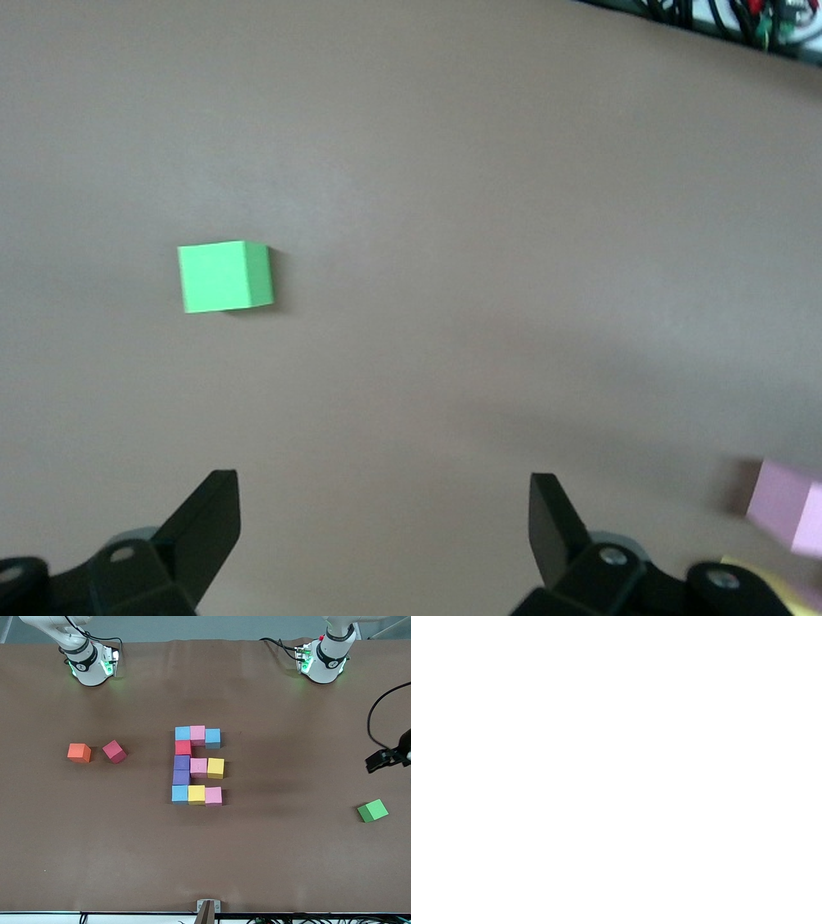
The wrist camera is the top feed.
The lateral correction needed for the green cube seen at (226, 276) is to the left.
The vertical component of the green cube seen at (226, 276)'s offset from the gripper axis, in the wrist image, is 7.0cm up.
Only counting the approach direction, the green cube seen at (226, 276) is forward of the fingertip plane by 28.7cm.
